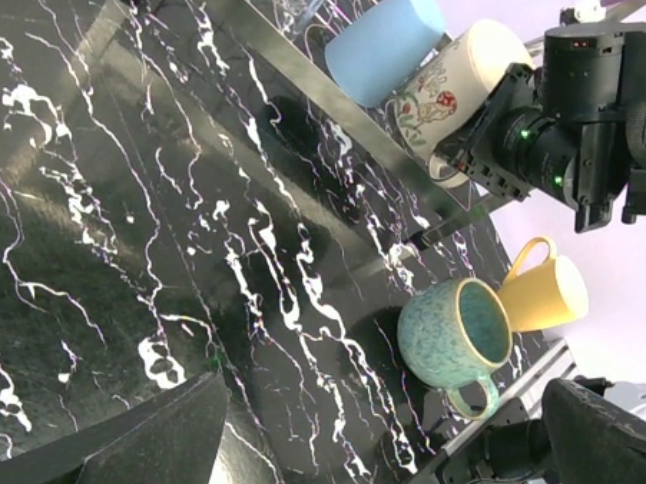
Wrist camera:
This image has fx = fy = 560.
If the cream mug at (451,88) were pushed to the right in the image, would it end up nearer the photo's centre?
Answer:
no
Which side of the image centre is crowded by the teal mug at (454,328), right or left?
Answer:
right
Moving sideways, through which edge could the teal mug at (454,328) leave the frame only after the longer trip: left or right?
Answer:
left
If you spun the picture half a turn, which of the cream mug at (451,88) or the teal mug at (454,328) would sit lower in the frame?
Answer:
the cream mug
